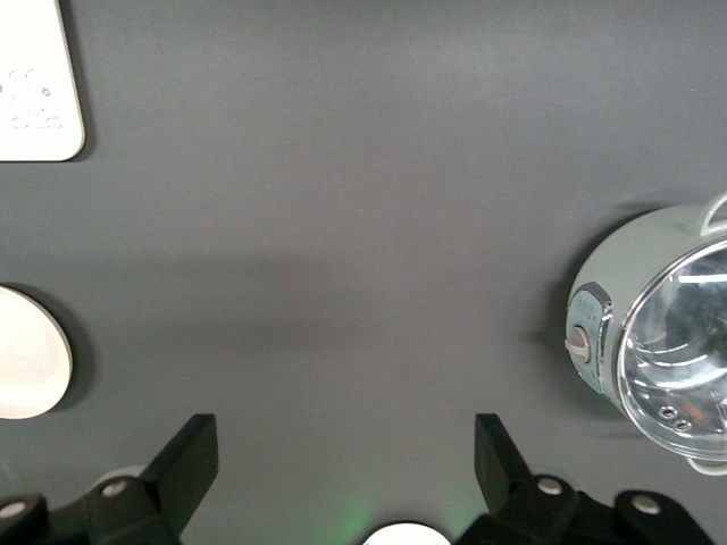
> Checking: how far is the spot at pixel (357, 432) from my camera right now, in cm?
62.2 cm
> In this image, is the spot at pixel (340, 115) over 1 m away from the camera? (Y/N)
N
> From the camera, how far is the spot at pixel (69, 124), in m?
0.503 m
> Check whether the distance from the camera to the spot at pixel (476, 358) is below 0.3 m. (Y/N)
N
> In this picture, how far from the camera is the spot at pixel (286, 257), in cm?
54.6 cm
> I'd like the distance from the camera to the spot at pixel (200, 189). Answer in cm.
52.3 cm
